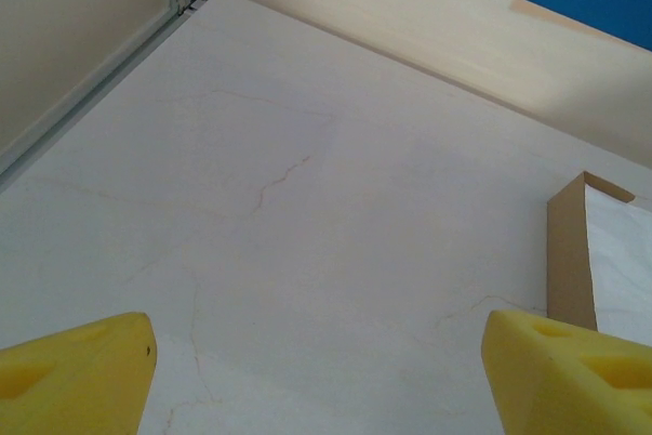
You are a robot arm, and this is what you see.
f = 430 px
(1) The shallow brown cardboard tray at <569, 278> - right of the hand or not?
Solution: Yes
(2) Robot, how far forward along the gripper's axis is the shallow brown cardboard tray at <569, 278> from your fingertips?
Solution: 23.1 cm
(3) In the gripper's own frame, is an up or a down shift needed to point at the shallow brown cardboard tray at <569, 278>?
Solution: Down
